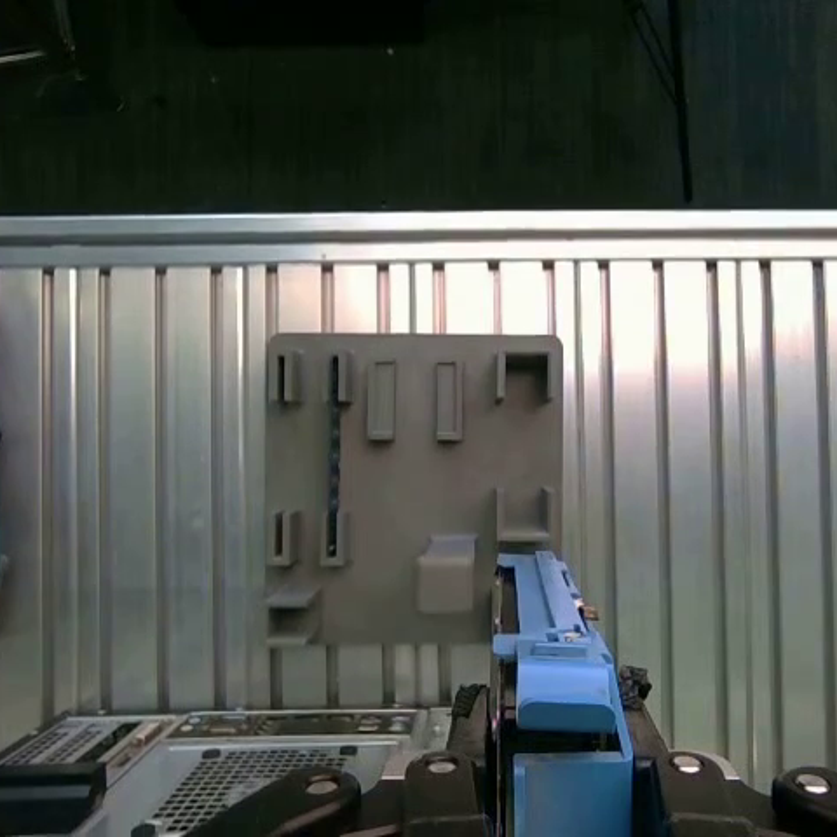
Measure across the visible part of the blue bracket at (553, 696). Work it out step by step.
Real size ≈ 1.8 cm
Edges: (517, 701), (617, 689)
Apparent size = √((617 - 517)² + (701 - 689)²) = 101 px
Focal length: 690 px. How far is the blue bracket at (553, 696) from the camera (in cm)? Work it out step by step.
Depth = focal length × real size / apparent size = 690 × 1.8 / 101 = 12.3 cm
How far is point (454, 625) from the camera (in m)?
0.483
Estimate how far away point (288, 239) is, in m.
0.494
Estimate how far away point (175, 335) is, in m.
0.486
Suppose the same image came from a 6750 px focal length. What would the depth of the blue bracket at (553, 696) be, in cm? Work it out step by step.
Depth = focal length × real size / apparent size = 6750 × 1.8 / 101 = 120.3 cm
